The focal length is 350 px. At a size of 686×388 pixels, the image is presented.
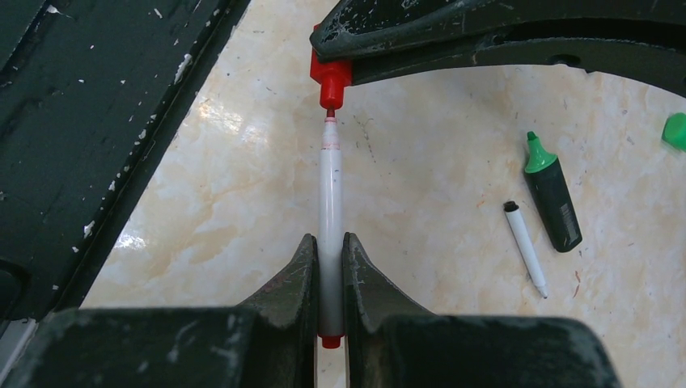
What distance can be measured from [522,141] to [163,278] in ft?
0.84

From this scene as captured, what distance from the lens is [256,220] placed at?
20.1 cm

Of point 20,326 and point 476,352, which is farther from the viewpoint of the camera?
point 20,326

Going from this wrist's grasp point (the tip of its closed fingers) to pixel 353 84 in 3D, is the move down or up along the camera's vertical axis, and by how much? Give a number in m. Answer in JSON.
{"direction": "up", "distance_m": 0.065}

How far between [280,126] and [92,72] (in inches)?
3.72

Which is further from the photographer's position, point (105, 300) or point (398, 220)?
point (398, 220)

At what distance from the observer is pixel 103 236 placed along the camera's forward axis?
0.18 metres

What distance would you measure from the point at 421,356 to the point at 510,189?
253 mm

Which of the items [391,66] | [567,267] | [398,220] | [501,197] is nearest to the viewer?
[391,66]

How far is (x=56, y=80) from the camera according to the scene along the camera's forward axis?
164 millimetres

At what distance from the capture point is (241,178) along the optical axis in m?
0.20

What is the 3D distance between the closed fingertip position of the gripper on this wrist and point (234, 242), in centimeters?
7.5

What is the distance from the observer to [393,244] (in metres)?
0.23

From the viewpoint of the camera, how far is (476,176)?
248 millimetres

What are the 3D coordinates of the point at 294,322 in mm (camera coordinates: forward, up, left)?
(64, -23, 9)

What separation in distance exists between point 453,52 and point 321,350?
0.18m

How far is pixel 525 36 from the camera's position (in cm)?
10.1

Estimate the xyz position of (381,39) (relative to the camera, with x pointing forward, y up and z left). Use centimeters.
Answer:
(11.3, 5.1, -1.2)

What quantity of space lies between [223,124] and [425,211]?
139 mm

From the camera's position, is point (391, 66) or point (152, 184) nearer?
point (391, 66)

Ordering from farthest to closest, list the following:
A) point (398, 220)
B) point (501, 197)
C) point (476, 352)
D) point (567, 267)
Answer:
point (567, 267) > point (501, 197) > point (398, 220) > point (476, 352)

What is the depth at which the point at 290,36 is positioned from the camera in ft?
0.66

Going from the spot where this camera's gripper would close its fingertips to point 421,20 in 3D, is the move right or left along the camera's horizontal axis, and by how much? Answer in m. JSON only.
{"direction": "right", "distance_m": 0.027}

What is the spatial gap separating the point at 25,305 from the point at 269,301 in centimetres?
16.2

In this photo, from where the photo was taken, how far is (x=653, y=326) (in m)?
0.32

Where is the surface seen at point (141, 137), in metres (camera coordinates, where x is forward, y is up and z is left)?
(0.178, 0.031, 0.104)

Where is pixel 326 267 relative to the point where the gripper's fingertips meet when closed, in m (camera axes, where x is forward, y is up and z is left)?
(-0.029, -0.004, 0.002)
